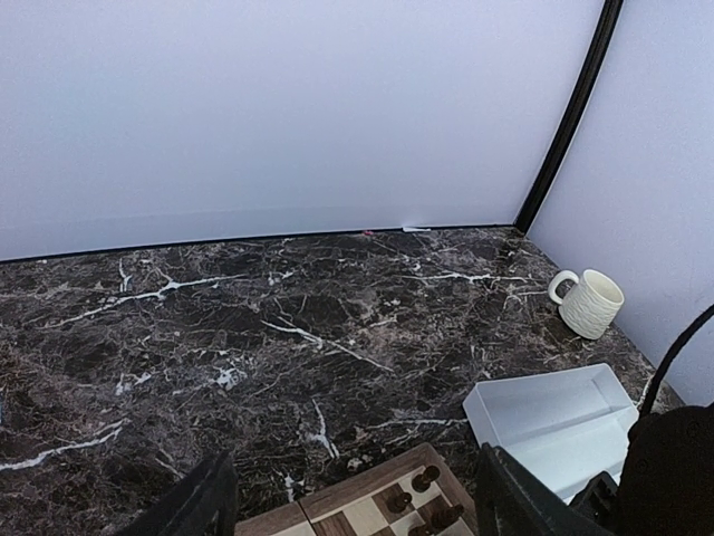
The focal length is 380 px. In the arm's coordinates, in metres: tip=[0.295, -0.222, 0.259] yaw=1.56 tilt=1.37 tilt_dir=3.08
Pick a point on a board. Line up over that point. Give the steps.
Board: pixel (348, 508)
Spot straight below the gripper: below the picture
Error right in the picture ≈ 0.048 m
Error up in the picture ≈ 0.066 m
Picture right, in the arm's axes = (cos(yaw), sin(yaw)) = (cos(1.56), sin(1.56)) = (0.011, 1.000)
Picture up, in the arm's axes = (-sin(yaw), cos(yaw)) = (-1.000, 0.011)
Move = error right * picture right + error up * picture up = 0.048 * (0.011, 1.000) + 0.066 * (-1.000, 0.011) = (-0.065, 0.049) m
New position = tip + move = (0.295, -0.222) + (-0.065, 0.049) = (0.230, -0.173) m
Length of the move = sqrt((-0.065)^2 + 0.049^2) = 0.081 m
Lined up to begin with (within 0.02 m)? 0.081 >= 0.02, so no
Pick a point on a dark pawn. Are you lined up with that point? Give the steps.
Dark pawn: pixel (422, 480)
Spot straight below the gripper: below the picture
Error right in the picture ≈ 0.112 m
Error up in the picture ≈ 0.089 m
Picture right, in the arm's axes = (cos(yaw), sin(yaw)) = (cos(1.56), sin(1.56)) = (0.011, 1.000)
Picture up, in the arm's axes = (-sin(yaw), cos(yaw)) = (-1.000, 0.011)
Move = error right * picture right + error up * picture up = 0.112 * (0.011, 1.000) + 0.089 * (-1.000, 0.011) = (-0.088, 0.113) m
New position = tip + move = (0.295, -0.222) + (-0.088, 0.113) = (0.207, -0.109) m
Length of the move = sqrt((-0.088)^2 + 0.113^2) = 0.143 m
Lined up (within 0.02 m)? 0.143 >= 0.02, so no
